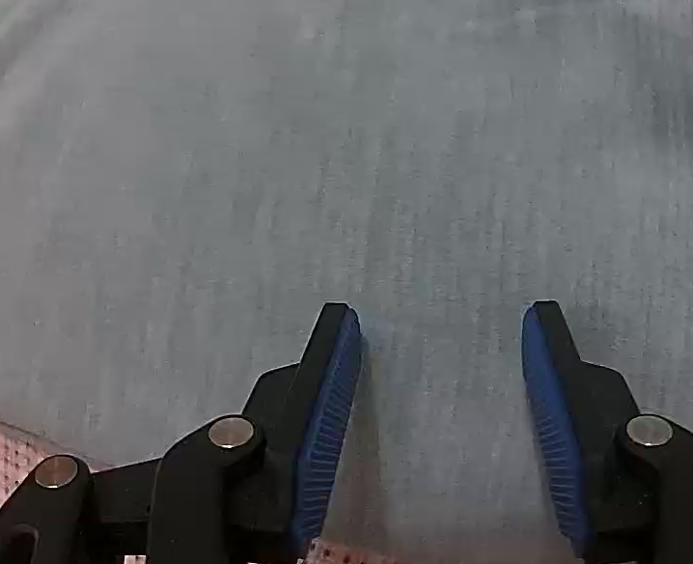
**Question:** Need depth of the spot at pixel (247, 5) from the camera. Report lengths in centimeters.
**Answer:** Around 15.6 centimeters

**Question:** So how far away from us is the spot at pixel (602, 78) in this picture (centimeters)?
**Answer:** Around 11.5 centimeters

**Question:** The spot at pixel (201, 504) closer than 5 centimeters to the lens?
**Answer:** Nope

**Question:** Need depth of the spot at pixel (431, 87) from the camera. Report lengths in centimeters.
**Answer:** Around 13.1 centimeters

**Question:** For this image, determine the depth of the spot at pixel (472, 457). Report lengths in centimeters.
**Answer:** Around 11.2 centimeters

